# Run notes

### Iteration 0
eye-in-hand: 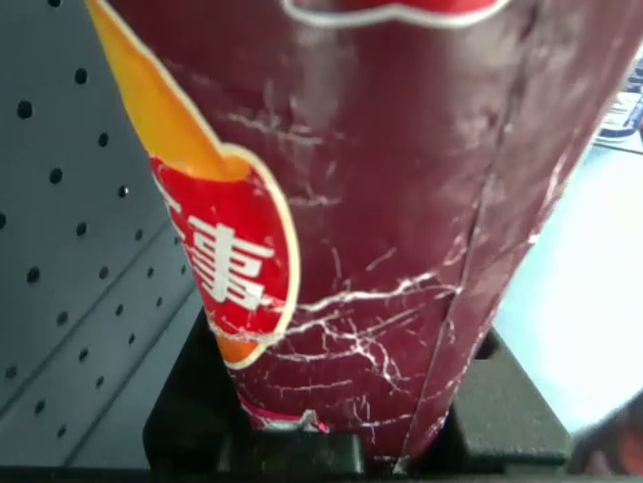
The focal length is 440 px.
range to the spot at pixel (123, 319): 203 mm

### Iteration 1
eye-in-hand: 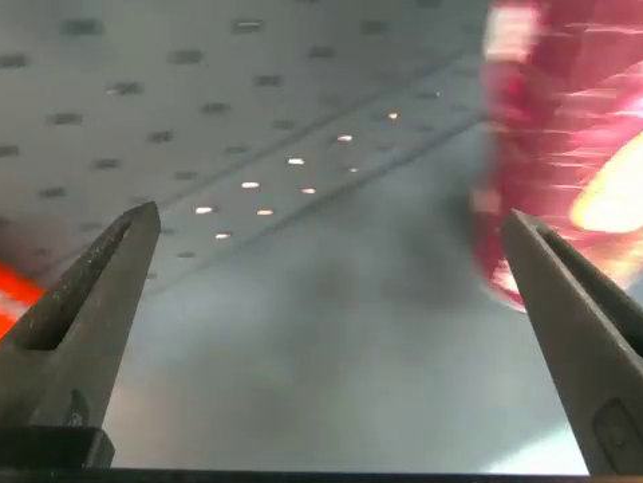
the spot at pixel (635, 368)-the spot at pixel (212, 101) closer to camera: the spot at pixel (635, 368)
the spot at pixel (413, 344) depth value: 215 mm
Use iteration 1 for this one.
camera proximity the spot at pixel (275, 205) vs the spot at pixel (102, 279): the spot at pixel (102, 279)
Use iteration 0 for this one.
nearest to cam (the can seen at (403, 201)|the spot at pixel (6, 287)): the can seen at (403, 201)

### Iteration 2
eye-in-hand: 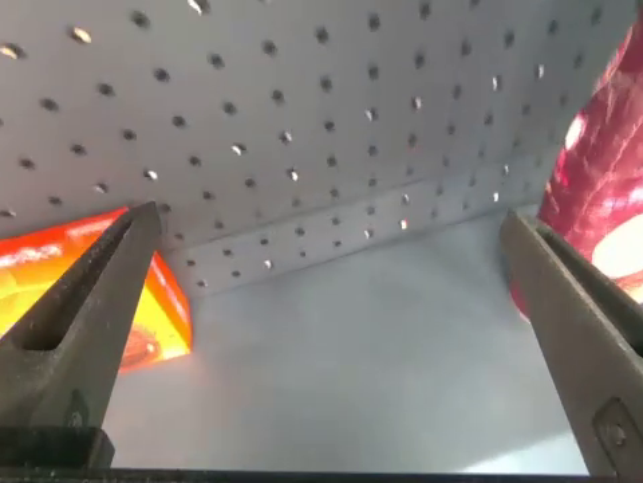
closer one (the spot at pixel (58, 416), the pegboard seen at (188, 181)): the spot at pixel (58, 416)

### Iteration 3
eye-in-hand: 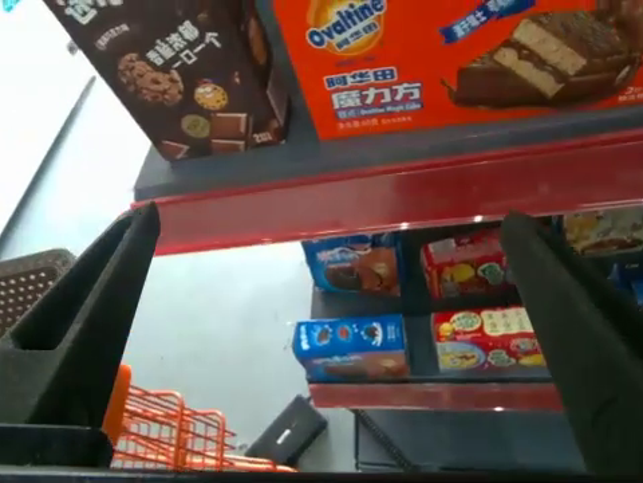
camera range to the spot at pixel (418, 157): 221 mm
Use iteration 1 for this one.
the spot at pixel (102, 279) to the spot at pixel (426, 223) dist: 186 mm
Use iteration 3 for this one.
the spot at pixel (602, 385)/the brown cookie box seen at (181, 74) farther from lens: the brown cookie box seen at (181, 74)
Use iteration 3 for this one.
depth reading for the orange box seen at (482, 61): 197 mm
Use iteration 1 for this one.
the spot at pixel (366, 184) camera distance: 261 mm
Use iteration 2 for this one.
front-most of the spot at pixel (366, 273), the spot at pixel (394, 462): the spot at pixel (394, 462)
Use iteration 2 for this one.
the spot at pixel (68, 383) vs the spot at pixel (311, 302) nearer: the spot at pixel (68, 383)
